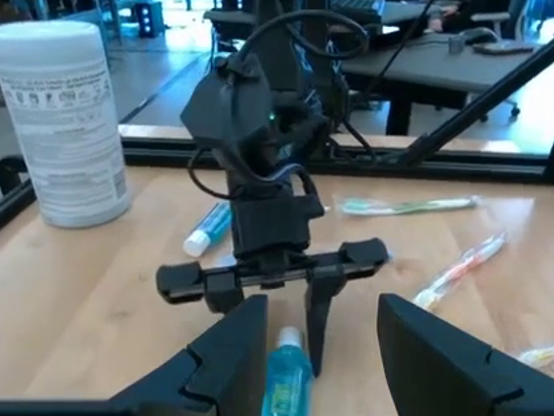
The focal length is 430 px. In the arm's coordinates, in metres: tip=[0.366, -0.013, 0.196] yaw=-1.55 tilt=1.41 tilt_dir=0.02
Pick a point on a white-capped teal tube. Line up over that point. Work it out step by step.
White-capped teal tube: at (211, 229)
Where the gripper would land: below the image
Error right in the image ≈ -0.085 m
Error up in the image ≈ 0.331 m
Image right, in the arm's axes = (cos(yaw), sin(yaw)) = (cos(-1.55), sin(-1.55)) = (0.021, -1.000)
Image up, in the arm's axes = (-sin(yaw), cos(yaw)) = (1.000, 0.021)
Move = error right × image right + error up × image up = -0.085 × (0.021, -1.000) + 0.331 × (1.000, 0.021) = (0.329, 0.092) m
Target = tip + move = (0.366, -0.013) + (0.329, 0.092) = (0.695, 0.079) m
Length of the move = √(0.329² + 0.092²) = 0.342 m
Lined up already (within 0.02 m)? 0.342 ≥ 0.02, so no
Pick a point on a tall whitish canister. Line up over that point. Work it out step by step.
Tall whitish canister: at (47, 54)
Where the gripper would land: below the image
Error right in the image ≈ -0.235 m
Error up in the image ≈ 0.352 m
Image right, in the arm's axes = (cos(yaw), sin(yaw)) = (cos(-1.55), sin(-1.55)) = (0.021, -1.000)
Image up, in the arm's axes = (-sin(yaw), cos(yaw)) = (1.000, 0.021)
Move = error right × image right + error up × image up = -0.235 × (0.021, -1.000) + 0.352 × (1.000, 0.021) = (0.347, 0.242) m
Target = tip + move = (0.366, -0.013) + (0.347, 0.242) = (0.713, 0.229) m
Length of the move = √(0.347² + 0.242²) = 0.423 m
Lined up already (within 0.02 m)? 0.423 ≥ 0.02, so no
